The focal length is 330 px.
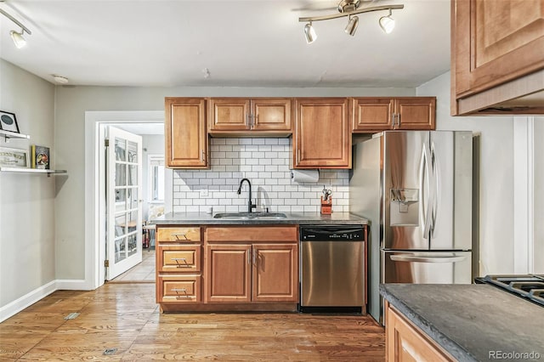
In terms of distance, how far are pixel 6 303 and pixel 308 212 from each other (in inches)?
122

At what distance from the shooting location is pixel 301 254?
3.15 metres

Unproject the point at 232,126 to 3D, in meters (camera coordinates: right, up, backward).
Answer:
(-0.41, 0.57, -3.45)

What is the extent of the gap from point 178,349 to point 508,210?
109 inches

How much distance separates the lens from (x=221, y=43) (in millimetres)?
2654

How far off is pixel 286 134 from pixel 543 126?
2172 mm

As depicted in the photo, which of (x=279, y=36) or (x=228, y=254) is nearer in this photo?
(x=279, y=36)

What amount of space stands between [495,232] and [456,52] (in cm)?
234

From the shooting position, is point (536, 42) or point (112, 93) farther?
point (112, 93)

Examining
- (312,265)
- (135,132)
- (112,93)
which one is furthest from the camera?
(135,132)

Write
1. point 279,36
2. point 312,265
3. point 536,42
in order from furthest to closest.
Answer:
point 312,265 > point 279,36 > point 536,42

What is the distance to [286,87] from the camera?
3797 millimetres

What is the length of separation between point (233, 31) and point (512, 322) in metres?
2.35

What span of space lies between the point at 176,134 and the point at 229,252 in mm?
1343

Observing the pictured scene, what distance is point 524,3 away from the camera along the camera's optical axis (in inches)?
28.6

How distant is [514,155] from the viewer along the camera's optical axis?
245cm

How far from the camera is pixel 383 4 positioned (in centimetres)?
205

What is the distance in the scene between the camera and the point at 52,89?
12.4ft

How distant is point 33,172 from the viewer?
11.1 ft

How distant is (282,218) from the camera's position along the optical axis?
322 centimetres

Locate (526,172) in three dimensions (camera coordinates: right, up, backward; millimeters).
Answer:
(1786, 57, -2312)

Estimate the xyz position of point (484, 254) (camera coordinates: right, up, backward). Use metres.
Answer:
(1.83, -0.63, -2.84)

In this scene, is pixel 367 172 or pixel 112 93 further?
pixel 112 93
